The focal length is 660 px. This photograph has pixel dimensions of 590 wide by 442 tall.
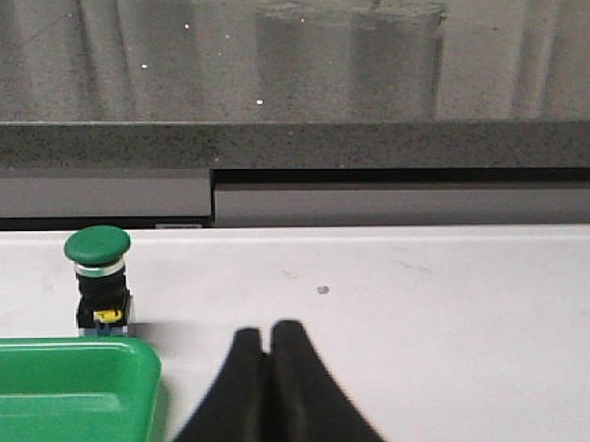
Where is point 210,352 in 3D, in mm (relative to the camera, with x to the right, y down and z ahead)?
(-54, 84, 428)

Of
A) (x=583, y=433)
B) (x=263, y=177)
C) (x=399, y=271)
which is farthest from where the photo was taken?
(x=263, y=177)

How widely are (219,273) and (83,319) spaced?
128mm

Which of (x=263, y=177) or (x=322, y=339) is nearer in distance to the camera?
(x=322, y=339)

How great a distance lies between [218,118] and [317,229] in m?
0.128

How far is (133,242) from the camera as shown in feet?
1.782

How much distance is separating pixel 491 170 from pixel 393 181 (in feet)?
0.270

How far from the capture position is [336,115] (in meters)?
0.535

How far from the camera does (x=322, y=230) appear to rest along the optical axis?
1.870 ft

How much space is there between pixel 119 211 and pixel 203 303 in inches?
5.51

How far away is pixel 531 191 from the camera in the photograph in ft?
1.897

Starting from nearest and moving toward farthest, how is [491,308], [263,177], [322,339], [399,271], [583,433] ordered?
[583,433]
[322,339]
[491,308]
[399,271]
[263,177]

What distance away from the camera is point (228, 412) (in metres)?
0.084

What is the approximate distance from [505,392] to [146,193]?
314mm

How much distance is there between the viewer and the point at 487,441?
37.4cm

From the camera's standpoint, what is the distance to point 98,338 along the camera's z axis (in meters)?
0.392

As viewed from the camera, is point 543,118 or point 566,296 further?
point 543,118

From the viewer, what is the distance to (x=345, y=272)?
0.514 meters

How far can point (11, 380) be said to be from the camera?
387 mm

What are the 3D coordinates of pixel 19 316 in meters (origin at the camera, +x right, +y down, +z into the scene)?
(-0.189, 0.066, 0.454)

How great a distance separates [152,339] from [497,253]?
281 millimetres

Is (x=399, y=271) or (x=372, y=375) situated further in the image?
(x=399, y=271)

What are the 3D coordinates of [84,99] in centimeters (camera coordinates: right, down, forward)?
(-18.1, -10.5, 56.3)
